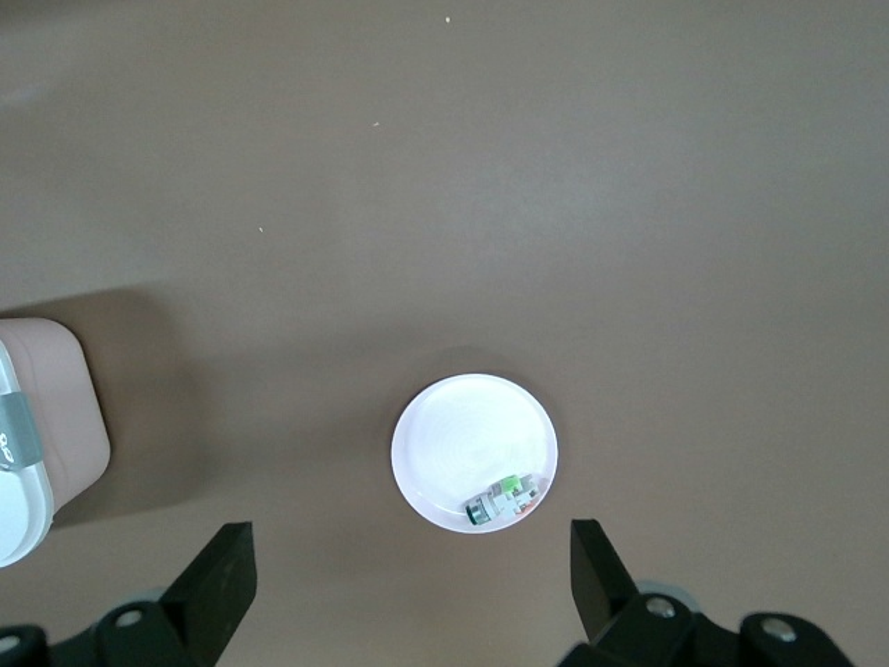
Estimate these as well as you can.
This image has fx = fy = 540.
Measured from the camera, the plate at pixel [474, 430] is 23.9 in away.
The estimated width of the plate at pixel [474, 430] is 7.3 in.
